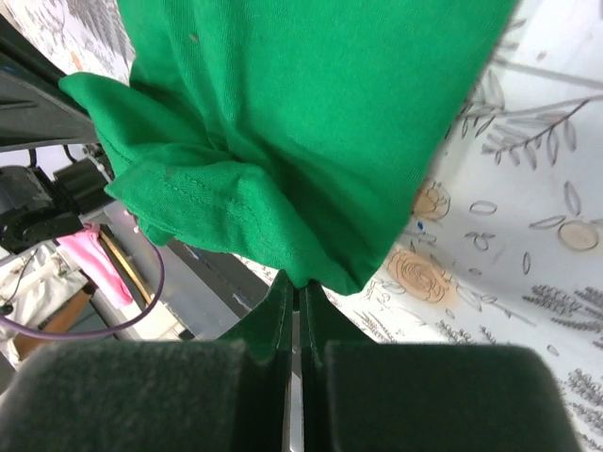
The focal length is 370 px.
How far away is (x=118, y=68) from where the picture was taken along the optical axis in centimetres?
27.4

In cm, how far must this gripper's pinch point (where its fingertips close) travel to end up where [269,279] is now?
13.4

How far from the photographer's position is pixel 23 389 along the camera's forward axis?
32 mm

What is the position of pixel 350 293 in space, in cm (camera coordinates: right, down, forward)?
(2.1, 2.7, 15.6)

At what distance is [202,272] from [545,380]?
41.6 cm

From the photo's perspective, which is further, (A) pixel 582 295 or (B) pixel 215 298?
(B) pixel 215 298

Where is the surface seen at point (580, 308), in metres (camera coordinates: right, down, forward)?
(0.083, 0.023, 0.109)

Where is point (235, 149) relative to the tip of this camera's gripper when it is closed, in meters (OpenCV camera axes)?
(-0.029, -0.056, 0.021)

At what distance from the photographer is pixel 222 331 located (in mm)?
536

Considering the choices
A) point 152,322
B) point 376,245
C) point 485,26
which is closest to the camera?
point 485,26

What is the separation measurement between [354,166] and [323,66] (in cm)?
3.5

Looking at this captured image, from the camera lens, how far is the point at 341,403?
0.103 feet

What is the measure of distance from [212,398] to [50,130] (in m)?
0.23

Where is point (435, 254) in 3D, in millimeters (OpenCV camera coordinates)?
(51, 9, 141)

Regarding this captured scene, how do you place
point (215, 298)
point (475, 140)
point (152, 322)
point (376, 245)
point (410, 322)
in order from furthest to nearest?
point (152, 322) > point (215, 298) > point (410, 322) > point (376, 245) > point (475, 140)

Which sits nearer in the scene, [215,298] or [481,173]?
[481,173]

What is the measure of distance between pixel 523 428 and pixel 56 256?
1.60 meters

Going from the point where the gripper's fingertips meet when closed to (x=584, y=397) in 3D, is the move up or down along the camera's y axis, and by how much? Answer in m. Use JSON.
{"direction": "down", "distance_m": 0.039}

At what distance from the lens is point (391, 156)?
120mm

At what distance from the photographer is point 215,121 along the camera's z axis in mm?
178

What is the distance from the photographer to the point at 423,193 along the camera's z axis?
130mm

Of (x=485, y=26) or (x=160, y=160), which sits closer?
(x=485, y=26)

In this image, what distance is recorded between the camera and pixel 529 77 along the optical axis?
87 millimetres

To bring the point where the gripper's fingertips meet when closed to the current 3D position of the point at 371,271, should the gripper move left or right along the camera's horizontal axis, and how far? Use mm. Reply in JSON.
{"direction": "right", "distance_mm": 31}

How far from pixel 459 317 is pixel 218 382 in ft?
0.46

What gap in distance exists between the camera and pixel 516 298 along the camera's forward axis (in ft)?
0.41

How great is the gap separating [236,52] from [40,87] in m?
0.12
